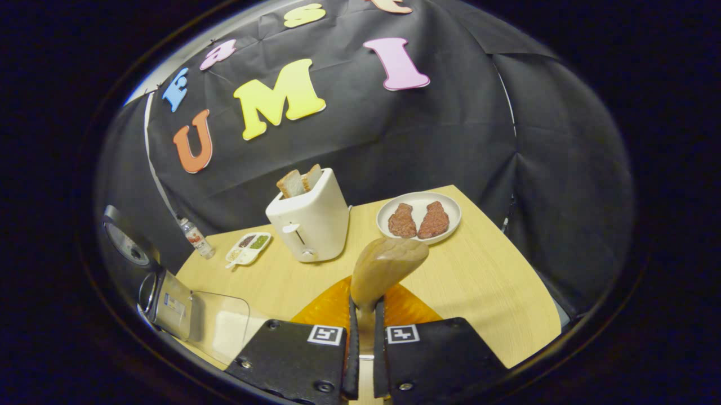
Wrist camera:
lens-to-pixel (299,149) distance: 58.2 cm
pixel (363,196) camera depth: 66.5 cm
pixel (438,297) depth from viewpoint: 22.8 cm
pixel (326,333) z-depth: 6.1 cm
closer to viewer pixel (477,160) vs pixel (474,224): pixel (474,224)
